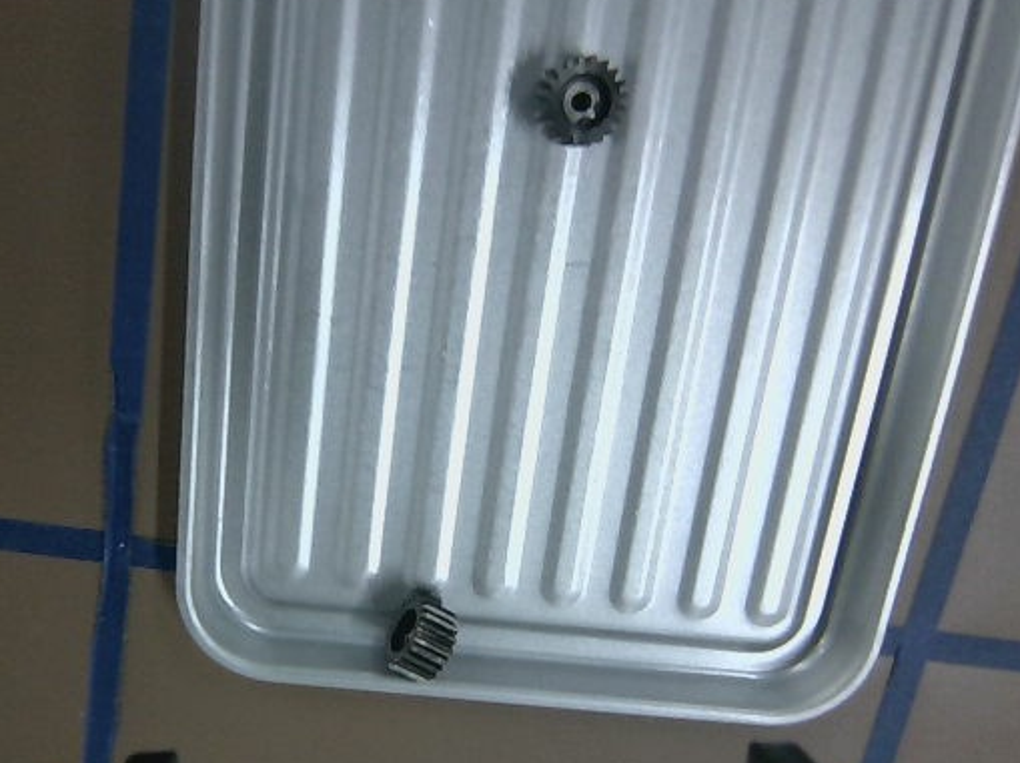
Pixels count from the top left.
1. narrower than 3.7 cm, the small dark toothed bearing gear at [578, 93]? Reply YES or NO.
YES.
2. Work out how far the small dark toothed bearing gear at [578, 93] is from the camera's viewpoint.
About 0.224 m.
